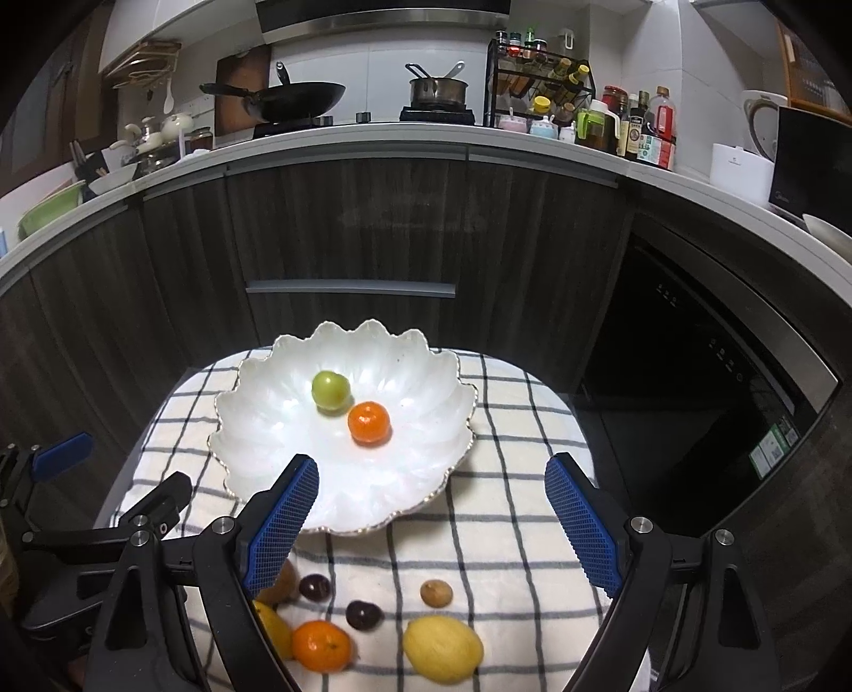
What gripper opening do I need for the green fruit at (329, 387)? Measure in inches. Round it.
~2in

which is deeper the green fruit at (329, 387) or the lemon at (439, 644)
the green fruit

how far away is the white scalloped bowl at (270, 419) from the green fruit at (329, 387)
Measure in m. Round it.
~0.09m

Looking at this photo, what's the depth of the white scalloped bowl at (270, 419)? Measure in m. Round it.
~0.36m

